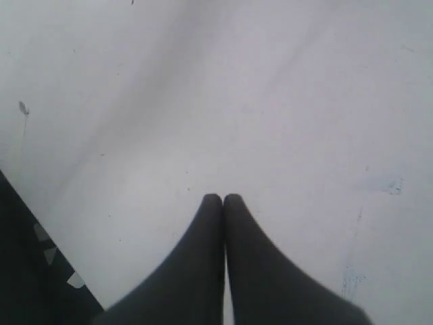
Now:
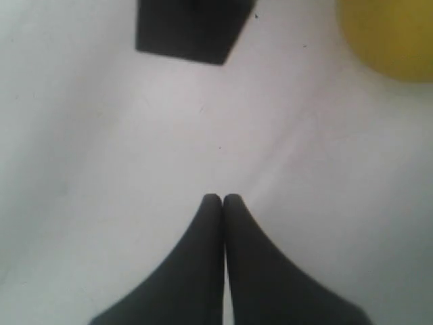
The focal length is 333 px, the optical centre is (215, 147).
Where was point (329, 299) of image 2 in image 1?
on the gripper
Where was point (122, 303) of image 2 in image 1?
on the gripper
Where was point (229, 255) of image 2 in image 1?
on the gripper
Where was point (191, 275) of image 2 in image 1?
on the gripper
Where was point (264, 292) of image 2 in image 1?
on the gripper
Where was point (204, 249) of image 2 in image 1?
on the gripper
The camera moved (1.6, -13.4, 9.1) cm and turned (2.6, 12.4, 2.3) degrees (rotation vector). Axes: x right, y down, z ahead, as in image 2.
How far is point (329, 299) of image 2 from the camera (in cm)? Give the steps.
In image 1: it moves with the camera, so can't triangulate
Depth by eye ≈ 6.0 cm
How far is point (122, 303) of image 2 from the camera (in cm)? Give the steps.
In image 1: it moves with the camera, so can't triangulate
Depth by eye ≈ 6.1 cm
